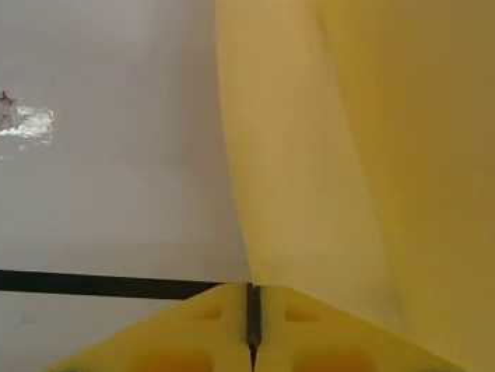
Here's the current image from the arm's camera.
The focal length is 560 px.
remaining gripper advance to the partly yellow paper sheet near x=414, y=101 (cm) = 4.5
